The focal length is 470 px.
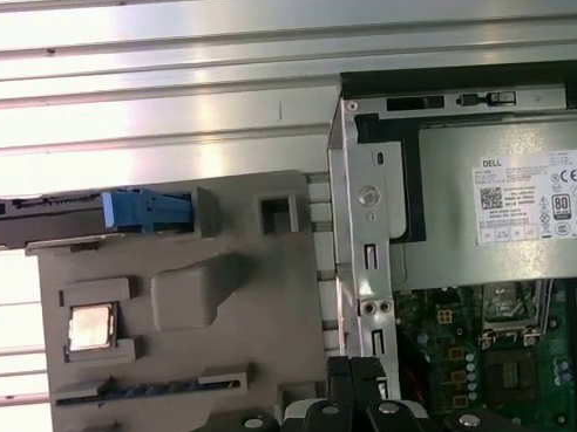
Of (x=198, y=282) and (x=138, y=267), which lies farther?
(x=138, y=267)

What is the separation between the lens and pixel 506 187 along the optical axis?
215mm

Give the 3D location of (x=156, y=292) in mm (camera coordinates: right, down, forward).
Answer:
(-65, 38, 237)

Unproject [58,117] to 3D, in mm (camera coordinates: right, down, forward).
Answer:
(-189, -81, 391)

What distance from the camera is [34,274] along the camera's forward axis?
390 millimetres

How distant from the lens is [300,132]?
0.380 metres

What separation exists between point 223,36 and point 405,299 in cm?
25.8

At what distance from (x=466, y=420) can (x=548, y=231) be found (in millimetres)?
138

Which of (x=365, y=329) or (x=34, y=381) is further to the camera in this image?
(x=34, y=381)

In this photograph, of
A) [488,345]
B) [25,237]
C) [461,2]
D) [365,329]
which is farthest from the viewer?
[461,2]

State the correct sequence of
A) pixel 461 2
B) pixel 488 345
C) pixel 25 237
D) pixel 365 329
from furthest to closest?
1. pixel 461 2
2. pixel 488 345
3. pixel 25 237
4. pixel 365 329

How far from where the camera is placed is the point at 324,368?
37.3cm

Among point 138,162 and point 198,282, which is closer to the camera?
point 198,282

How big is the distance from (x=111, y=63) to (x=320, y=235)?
0.223 metres

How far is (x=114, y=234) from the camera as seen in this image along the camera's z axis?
0.230 meters

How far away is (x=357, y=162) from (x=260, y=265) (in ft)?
0.615

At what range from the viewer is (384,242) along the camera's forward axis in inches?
8.09

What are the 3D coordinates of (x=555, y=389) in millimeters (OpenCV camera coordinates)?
(207, 135, 350)

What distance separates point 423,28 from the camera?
37.7 centimetres

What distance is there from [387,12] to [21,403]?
437mm

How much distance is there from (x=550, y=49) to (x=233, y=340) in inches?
14.03

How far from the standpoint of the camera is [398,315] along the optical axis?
355mm

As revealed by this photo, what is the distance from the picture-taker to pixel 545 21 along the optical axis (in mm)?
372
